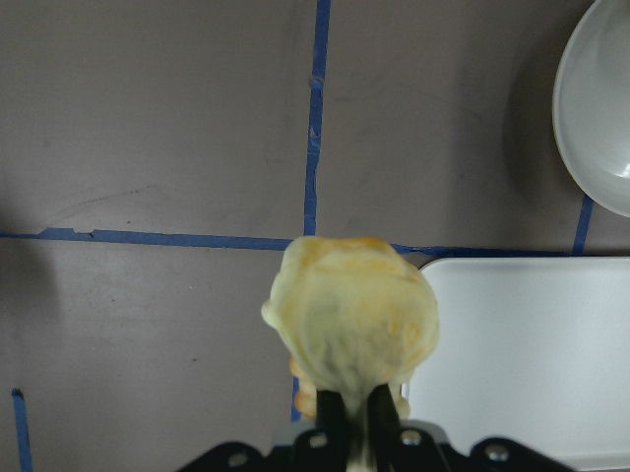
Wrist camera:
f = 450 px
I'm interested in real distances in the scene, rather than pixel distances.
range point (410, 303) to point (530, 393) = 0.336 m.
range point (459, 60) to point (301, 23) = 0.126 m.
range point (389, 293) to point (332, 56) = 0.241 m.
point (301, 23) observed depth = 0.341 m.
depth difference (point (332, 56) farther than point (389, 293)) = 0.182 m.
